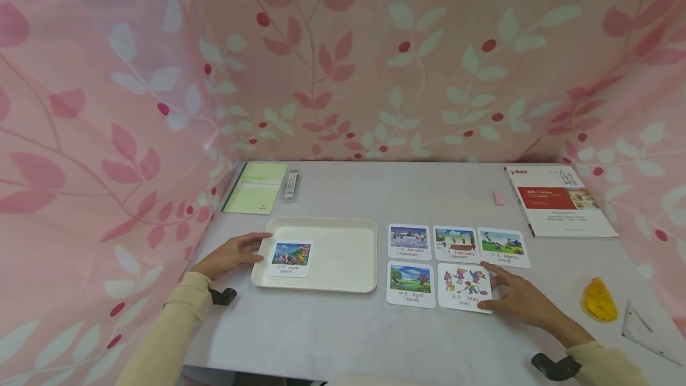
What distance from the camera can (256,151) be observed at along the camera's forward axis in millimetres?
799

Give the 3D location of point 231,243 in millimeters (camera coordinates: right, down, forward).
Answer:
(-249, 122, 550)

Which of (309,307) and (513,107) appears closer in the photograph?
(309,307)

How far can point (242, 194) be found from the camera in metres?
0.730

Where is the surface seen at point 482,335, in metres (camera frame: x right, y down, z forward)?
(0.255, 0.293, 0.466)

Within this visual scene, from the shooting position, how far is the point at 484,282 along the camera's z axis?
0.515 m

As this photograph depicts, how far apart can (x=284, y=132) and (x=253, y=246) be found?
1.177ft

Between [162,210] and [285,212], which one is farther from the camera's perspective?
[285,212]

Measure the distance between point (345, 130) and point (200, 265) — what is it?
0.494 metres

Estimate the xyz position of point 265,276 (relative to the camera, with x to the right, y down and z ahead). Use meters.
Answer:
(-0.179, 0.209, 0.564)

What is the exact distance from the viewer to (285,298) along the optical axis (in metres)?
0.532

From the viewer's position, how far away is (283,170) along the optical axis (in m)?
0.775

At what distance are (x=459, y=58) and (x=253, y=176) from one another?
636 mm

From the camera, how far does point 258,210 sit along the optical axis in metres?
0.687

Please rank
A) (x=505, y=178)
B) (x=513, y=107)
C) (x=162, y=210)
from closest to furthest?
(x=162, y=210) < (x=513, y=107) < (x=505, y=178)

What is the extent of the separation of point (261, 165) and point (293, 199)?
0.196 m

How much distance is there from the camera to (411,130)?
2.235ft

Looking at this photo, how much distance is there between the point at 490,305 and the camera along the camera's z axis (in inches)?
18.58

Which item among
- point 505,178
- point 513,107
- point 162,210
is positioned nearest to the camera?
point 162,210

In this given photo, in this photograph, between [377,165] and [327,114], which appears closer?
[327,114]

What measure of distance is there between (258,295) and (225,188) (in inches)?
14.84

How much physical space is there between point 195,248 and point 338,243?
0.354 metres

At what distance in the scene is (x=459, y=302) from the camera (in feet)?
1.646
